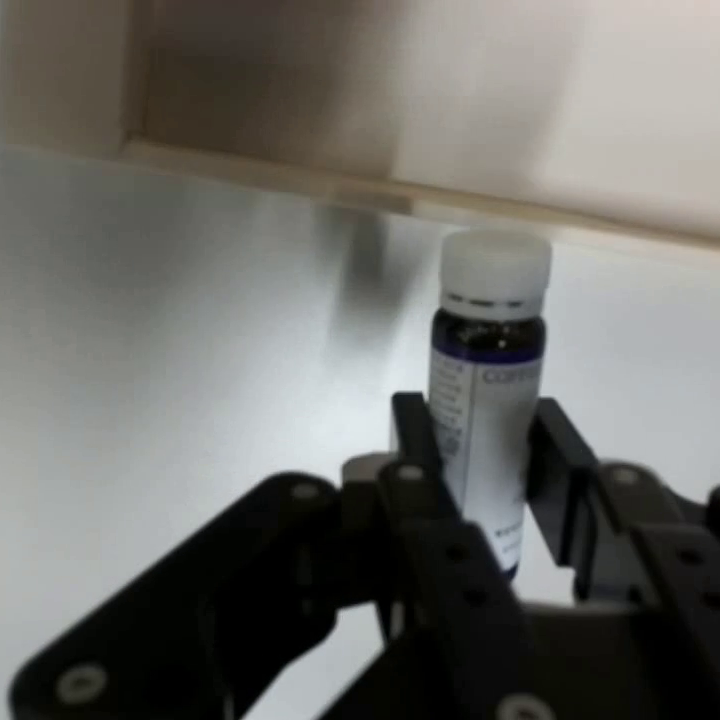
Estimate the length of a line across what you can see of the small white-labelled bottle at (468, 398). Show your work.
Physical size ≈ 2.3 cm
Opposite edges: (428, 394), (535, 407)
Size in pixels = √((535 - 428)² + (407 - 394)²) = 108 px
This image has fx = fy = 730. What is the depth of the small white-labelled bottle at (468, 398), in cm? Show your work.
Distance = focal length · physical size / size in pixels = 730 · 2.3 / 108 = 15.5 cm
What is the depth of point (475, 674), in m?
0.074
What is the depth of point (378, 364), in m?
0.262
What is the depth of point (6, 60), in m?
0.198
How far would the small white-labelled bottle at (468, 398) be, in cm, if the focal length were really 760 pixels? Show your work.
Distance = focal length · physical size / size in pixels = 760 · 2.3 / 108 = 16.2 cm
